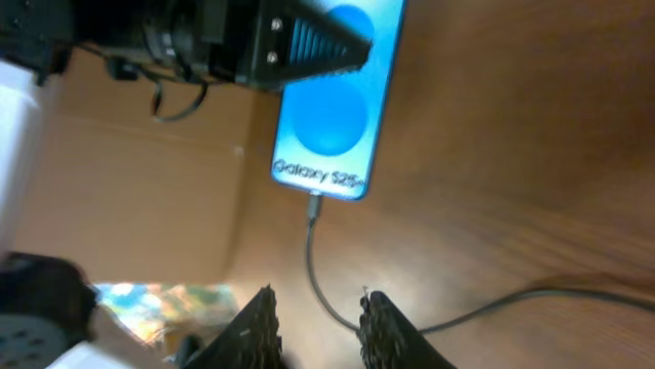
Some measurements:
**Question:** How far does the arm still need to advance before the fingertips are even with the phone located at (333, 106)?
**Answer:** 0.168 meters.

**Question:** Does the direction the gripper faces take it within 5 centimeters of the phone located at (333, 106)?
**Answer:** Yes.

